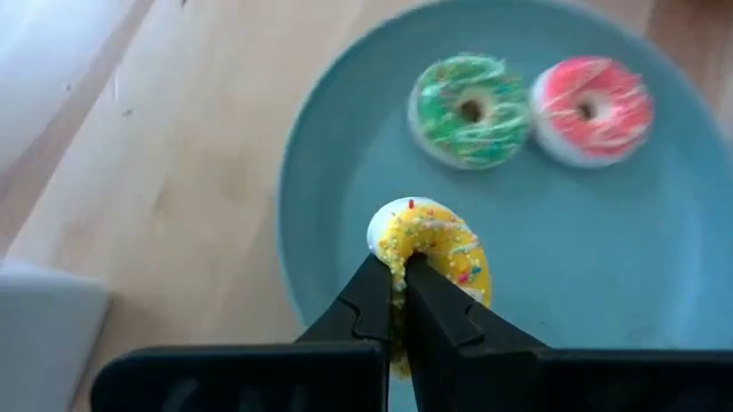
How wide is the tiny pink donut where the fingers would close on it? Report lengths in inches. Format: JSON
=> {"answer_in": 2.0}
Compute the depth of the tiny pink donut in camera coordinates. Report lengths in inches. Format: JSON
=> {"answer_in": 6.0}
